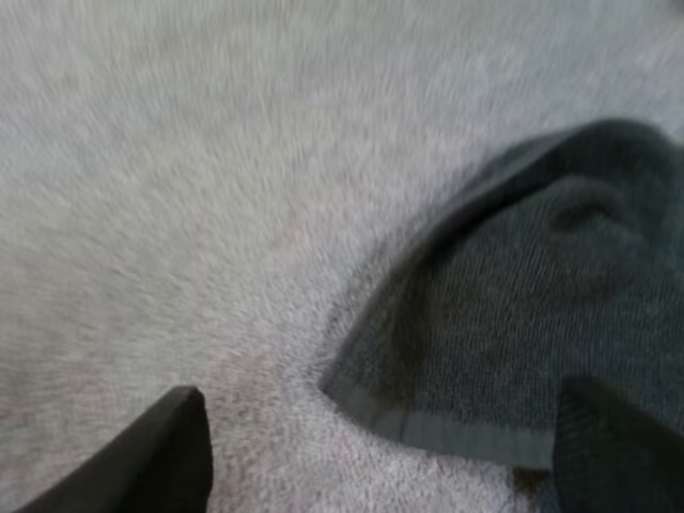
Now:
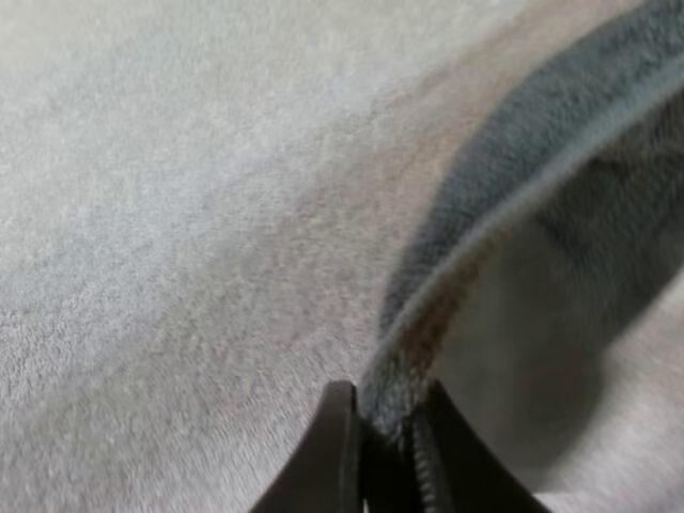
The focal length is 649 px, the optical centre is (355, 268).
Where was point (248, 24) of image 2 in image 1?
out of view
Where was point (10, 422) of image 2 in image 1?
out of view
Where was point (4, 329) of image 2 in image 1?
out of view
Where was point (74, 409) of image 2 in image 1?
out of view
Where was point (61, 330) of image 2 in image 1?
out of view
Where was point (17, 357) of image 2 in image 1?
out of view
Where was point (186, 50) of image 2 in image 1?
out of view
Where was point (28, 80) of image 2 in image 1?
out of view
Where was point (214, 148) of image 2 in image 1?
out of view
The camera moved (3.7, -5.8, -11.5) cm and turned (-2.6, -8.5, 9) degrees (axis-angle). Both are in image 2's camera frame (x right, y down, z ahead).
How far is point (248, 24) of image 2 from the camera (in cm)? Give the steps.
Match in image 1: out of view, so can't triangulate
Depth ≈ 40.3 cm
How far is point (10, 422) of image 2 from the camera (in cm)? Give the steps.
Match in image 1: out of view, so can't triangulate
Depth ≈ 34.0 cm
